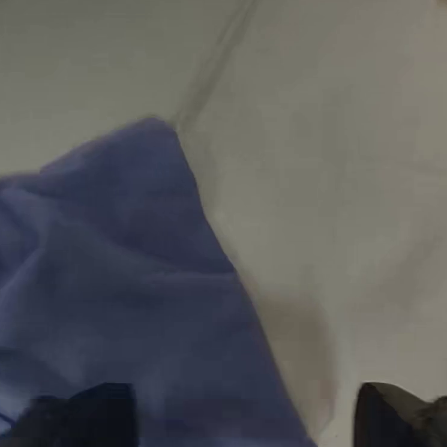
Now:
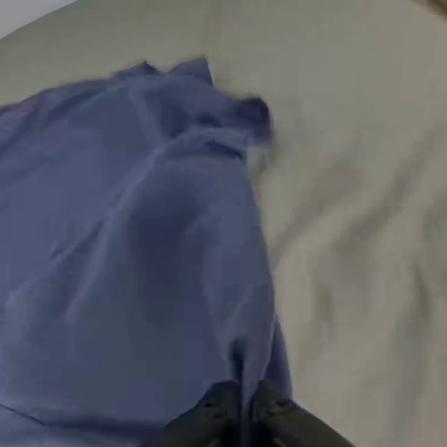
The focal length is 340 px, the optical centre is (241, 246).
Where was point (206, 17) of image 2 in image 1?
[239, 1]
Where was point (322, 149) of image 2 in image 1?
[366, 259]
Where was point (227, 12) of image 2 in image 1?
[269, 1]
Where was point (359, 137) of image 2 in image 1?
[423, 250]
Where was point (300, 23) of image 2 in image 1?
[362, 40]
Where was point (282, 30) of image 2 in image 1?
[336, 43]
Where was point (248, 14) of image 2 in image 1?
[294, 11]
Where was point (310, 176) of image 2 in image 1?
[338, 306]
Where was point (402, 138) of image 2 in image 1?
out of view
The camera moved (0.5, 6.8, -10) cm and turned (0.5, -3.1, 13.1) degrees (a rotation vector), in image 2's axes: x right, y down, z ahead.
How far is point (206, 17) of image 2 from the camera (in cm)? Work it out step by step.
Same point in image 1: (239, 1)
Lens distortion: too large to triangulate
Estimated depth ≈ 39.1 cm
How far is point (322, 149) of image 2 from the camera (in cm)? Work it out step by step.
Same point in image 1: (366, 259)
Lens distortion: too large to triangulate
Estimated depth ≈ 25.4 cm
